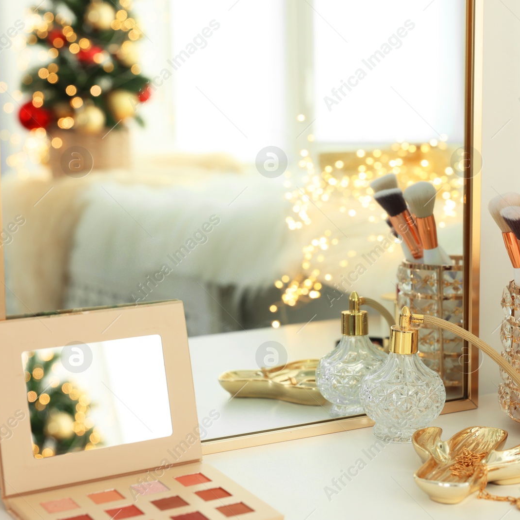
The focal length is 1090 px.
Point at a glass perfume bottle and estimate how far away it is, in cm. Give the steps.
Location: (401, 387)
Endpoints: (396, 440), (409, 309)
Size in pixels = √((409 − 396)² + (440 − 309)²) = 132 px
True size ≈ 11.2 cm
Depth = focal length × true size ÷ size in pixels = 1090 × 11.2 ÷ 132 = 92.5 cm
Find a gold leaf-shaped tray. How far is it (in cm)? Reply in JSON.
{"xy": [476, 444], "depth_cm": 92.2}
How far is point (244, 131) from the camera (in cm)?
93.6
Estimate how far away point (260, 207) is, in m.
0.954
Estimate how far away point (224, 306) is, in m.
0.950
